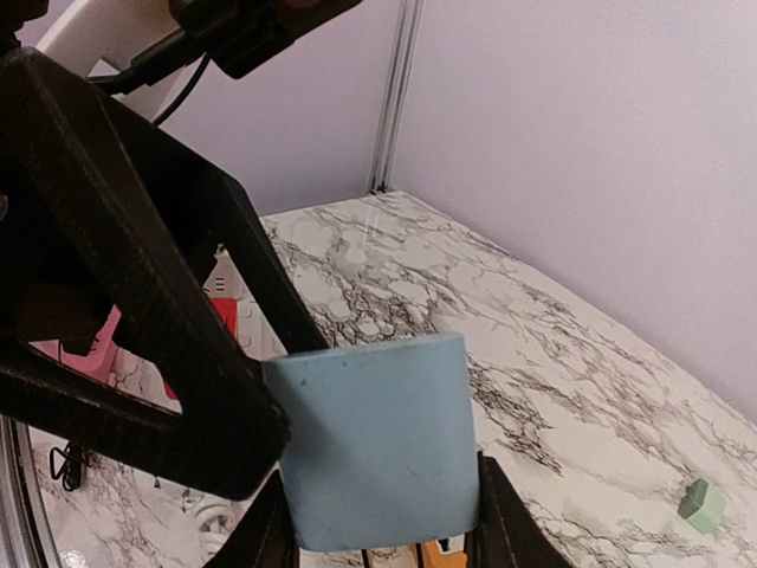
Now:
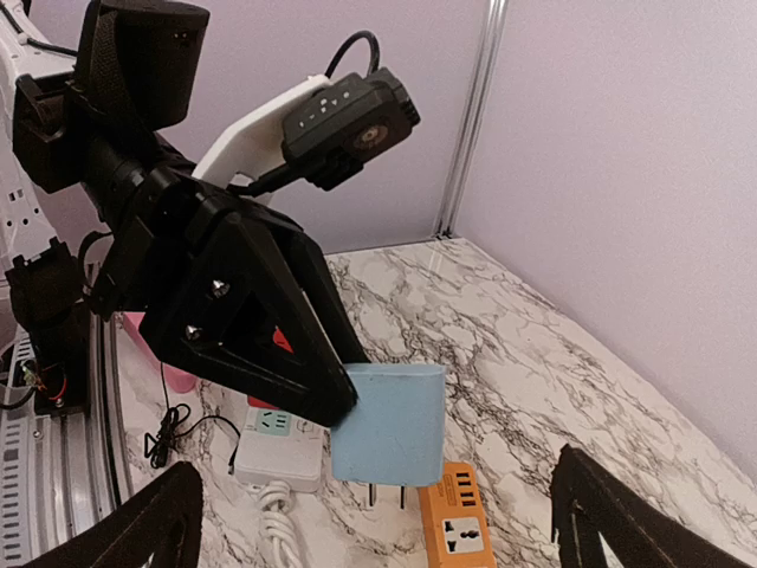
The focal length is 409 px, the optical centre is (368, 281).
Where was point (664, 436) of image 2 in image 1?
[649, 379]
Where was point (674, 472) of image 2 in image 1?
[668, 417]
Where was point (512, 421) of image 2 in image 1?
[486, 381]
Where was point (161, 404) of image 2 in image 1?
hidden
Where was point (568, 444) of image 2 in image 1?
[552, 400]
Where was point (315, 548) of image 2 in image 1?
out of view
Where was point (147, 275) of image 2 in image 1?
moved
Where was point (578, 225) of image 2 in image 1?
[527, 163]
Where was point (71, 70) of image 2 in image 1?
out of view
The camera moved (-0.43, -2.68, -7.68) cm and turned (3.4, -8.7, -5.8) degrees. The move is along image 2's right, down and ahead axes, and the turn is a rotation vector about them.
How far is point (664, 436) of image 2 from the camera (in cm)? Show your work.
Same point in image 1: (649, 379)
Lens distortion: too large to triangulate
Depth by eye: about 45.0 cm
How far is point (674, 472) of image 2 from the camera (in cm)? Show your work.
Same point in image 1: (668, 417)
Lens distortion: too large to triangulate
Depth by eye: about 39.3 cm
